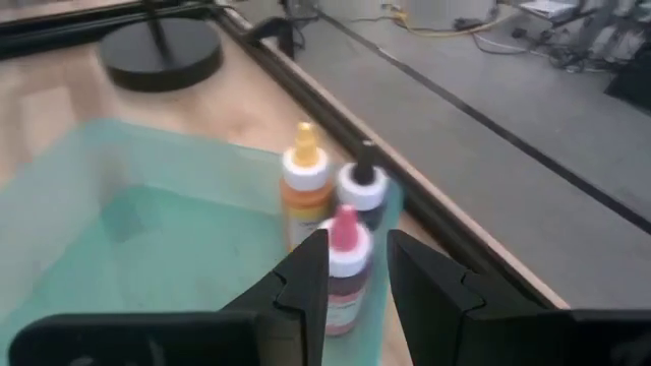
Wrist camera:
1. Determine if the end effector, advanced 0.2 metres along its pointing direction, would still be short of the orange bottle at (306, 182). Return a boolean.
False
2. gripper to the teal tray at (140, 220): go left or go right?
Left
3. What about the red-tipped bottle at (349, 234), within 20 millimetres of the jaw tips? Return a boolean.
False
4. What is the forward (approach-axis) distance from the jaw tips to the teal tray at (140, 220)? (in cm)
About 15.2 centimetres
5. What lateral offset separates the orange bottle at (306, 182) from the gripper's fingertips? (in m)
0.022 metres to the left
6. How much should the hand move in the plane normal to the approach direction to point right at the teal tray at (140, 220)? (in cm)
16.7 centimetres to the left, 6.9 centimetres down
